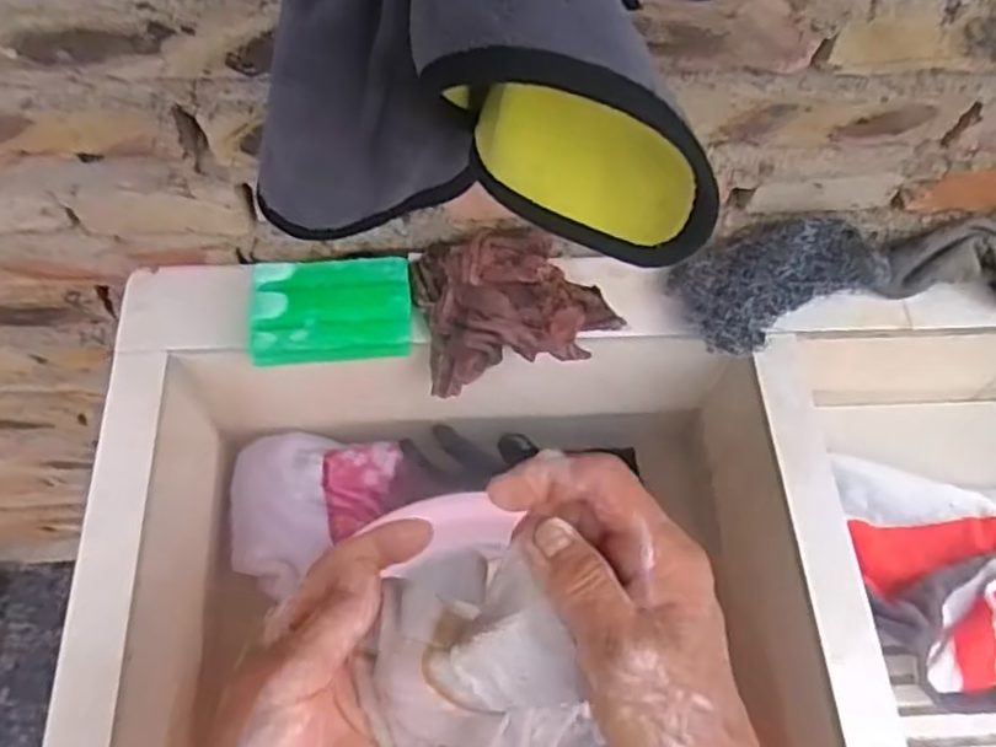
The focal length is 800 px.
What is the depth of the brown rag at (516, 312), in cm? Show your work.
Endpoints: (430, 373), (623, 320)
Real size ≈ 13.5 cm
Apparent size = √((623 - 430)² + (373 - 320)²) = 200 px
Distance = focal length · real size / apparent size = 800 · 13.5 / 200 = 54.0 cm
